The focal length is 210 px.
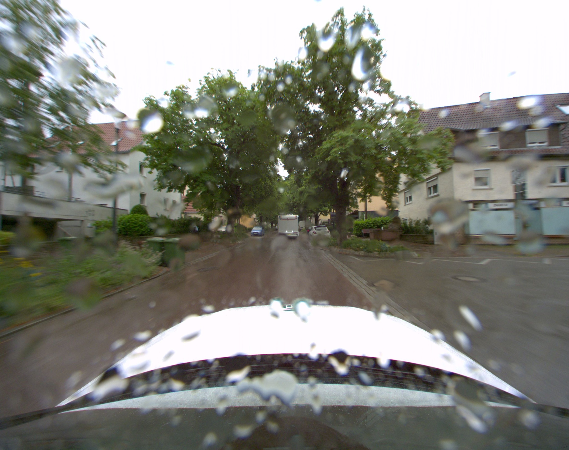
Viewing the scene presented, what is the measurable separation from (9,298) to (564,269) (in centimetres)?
1300

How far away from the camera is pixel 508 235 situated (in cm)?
1279

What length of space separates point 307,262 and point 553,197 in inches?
617

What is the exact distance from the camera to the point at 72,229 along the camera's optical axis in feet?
50.2

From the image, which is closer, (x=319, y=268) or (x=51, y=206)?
(x=319, y=268)

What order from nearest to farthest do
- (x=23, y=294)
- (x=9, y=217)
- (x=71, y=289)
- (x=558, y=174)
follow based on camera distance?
1. (x=23, y=294)
2. (x=71, y=289)
3. (x=9, y=217)
4. (x=558, y=174)

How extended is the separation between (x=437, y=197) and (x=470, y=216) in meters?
2.88

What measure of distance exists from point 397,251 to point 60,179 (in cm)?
2610

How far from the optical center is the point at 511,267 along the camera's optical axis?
6821 mm

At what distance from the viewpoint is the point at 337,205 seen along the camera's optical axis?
13.1m

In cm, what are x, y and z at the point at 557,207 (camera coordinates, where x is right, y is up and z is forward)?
(1587, 95, 1256)

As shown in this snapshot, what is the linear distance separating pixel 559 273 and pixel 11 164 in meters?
13.4

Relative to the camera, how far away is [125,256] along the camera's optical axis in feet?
25.1

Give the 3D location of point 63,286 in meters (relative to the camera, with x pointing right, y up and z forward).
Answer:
(-4.55, -1.25, 4.31)

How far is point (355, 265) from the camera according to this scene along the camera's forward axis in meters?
7.70

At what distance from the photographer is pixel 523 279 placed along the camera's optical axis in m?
5.41

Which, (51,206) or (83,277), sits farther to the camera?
(51,206)

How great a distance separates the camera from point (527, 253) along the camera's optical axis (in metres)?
9.12

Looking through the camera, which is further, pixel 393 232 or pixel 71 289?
pixel 393 232

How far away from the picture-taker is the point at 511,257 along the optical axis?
854 cm

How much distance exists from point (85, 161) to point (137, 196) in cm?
1465

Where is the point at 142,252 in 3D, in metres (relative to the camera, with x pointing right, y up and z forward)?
(-5.23, -1.01, 7.60)

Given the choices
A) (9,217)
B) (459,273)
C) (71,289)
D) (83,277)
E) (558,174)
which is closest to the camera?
(71,289)
